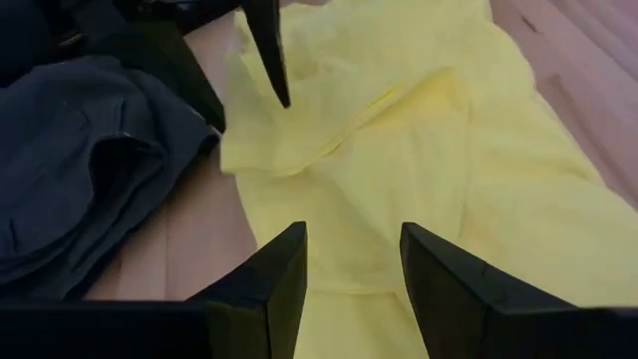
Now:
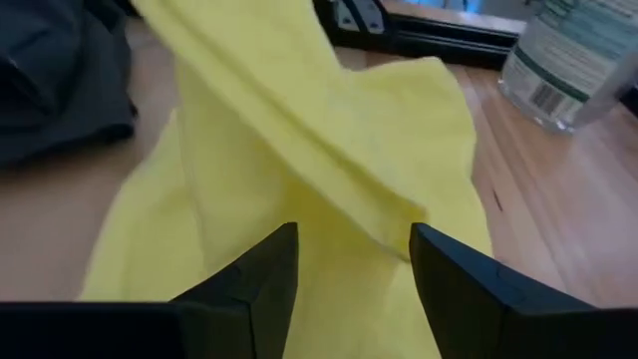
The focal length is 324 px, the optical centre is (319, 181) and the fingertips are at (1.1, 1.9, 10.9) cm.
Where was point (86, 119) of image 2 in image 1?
[185, 146]
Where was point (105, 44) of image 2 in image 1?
[158, 87]
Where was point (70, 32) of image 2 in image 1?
[134, 92]
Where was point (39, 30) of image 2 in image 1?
[120, 103]
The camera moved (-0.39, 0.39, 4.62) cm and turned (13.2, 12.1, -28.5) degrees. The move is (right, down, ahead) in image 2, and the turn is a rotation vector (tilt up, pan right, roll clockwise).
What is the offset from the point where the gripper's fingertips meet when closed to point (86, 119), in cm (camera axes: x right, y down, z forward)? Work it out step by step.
Match in image 1: (185, 146)
Lens distortion: small
Corrected for the turn = (185, 146) rotated by (-13.2, -12.1, 28.5) degrees = (122, 135)
Disparity in x = 122 - 86 = 36 px
Pixels from centre = 122 - 319 = -197 px
Depth = (focal length · move right - pixels from centre · move ahead) / disparity = (324 · (-0.39) - (-197) · 4.62) / 36 = (-126.36 - (-910.14)) / 36 = 783.78 / 36 = 21.8 cm
Right of the camera ≈ -15.9 cm
Down from the camera ≈ -4.2 cm
From the fingertips = (right, down, depth) - fingertips = (-15.9, -4.2, 21.8) - (1.1, 1.9, 10.9) = (-17.0, -6.1, 10.9) cm
Between the fingers? no
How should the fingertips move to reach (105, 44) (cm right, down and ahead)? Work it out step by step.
Match in image 1: (158, 87)
Lens distortion: small
Corrected for the turn = (158, 87) rotated by (-13.2, -12.1, 28.5) degrees = (133, 71)
Disparity in x = 133 - 105 = 28 px
Pixels from centre = 133 - 319 = -186 px
Depth = (focal length · move right - pixels from centre · move ahead) / disparity = (324 · (-0.39) - (-186) · 4.62) / 28 = (-126.36 - (-859.32)) / 28 = 732.96 / 28 = 26.2 cm
Right of the camera ≈ -17.5 cm
Down from the camera ≈ -11.2 cm
From the fingertips = (right, down, depth) - fingertips = (-17.5, -11.2, 26.2) - (1.1, 1.9, 10.9) = (-18.6, -13.1, 15.3) cm
Between the fingers? no
